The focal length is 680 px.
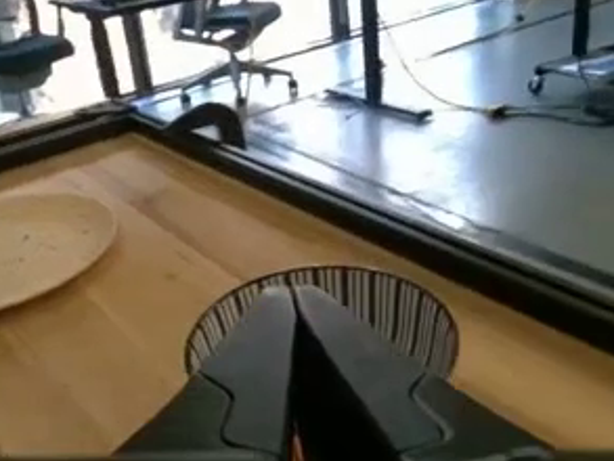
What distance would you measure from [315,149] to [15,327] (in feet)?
9.111

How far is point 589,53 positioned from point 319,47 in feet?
5.321

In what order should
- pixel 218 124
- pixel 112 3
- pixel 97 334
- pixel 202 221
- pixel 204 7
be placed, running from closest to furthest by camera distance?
pixel 97 334 → pixel 202 221 → pixel 218 124 → pixel 112 3 → pixel 204 7

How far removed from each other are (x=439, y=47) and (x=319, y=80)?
0.943 m

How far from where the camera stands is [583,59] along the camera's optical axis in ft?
11.499

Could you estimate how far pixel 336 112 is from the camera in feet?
11.869

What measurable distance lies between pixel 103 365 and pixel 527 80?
368.8 cm

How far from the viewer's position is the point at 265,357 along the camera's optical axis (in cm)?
7.9

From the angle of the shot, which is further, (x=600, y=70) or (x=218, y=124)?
(x=600, y=70)

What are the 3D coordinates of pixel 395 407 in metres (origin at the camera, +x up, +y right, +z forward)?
(-0.017, 0.008, 0.069)

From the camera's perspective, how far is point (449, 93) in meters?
3.641

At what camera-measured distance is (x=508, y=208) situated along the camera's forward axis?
8.269 ft

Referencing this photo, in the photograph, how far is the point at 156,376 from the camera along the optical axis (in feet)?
1.268

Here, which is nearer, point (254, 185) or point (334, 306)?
point (334, 306)

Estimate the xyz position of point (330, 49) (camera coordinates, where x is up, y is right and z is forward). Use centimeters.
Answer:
(119.7, 14.3, 447.7)

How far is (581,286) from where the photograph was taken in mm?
405

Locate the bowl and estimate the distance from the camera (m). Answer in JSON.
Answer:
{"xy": [390, 313], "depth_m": 0.357}

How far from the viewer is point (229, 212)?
572 mm
